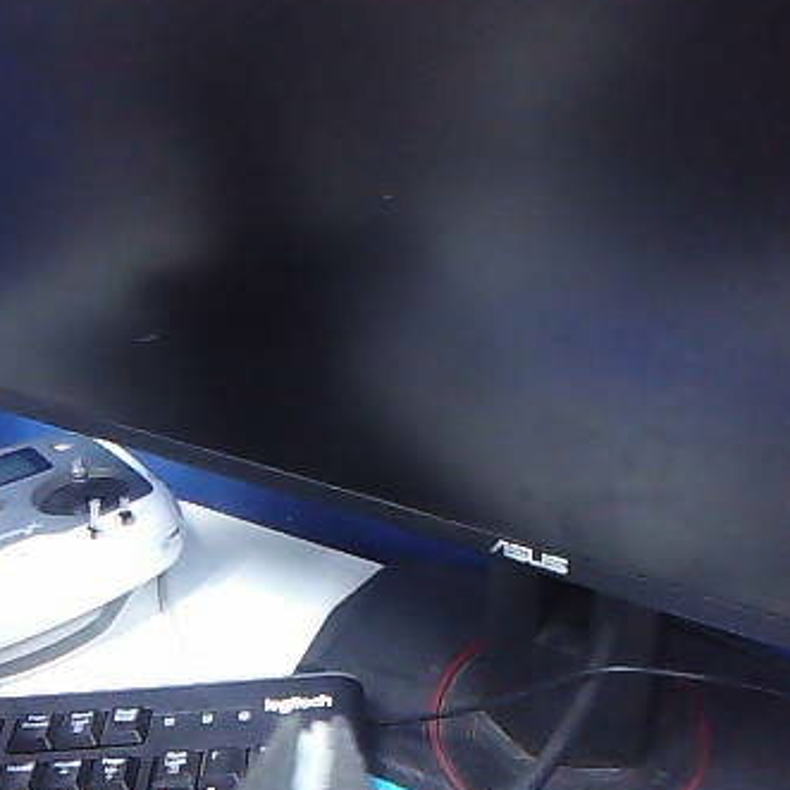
(1) how far till the fingertips are even with the black keyboard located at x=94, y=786
In centimeters, please.
Solution: 20.3 centimetres
(2) Is the black keyboard leftward or rightward of the gripper?
Solution: Left
